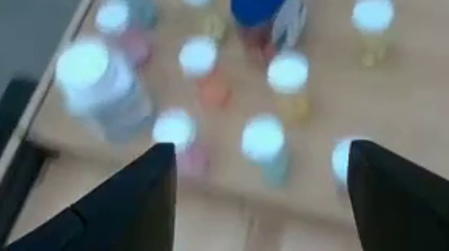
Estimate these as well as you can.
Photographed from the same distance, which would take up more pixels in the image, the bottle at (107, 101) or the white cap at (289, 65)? the bottle
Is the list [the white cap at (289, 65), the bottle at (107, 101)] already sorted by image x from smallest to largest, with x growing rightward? no
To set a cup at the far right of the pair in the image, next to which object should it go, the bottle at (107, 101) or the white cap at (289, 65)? the white cap
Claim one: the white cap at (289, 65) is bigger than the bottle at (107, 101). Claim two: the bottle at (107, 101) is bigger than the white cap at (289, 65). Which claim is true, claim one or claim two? claim two
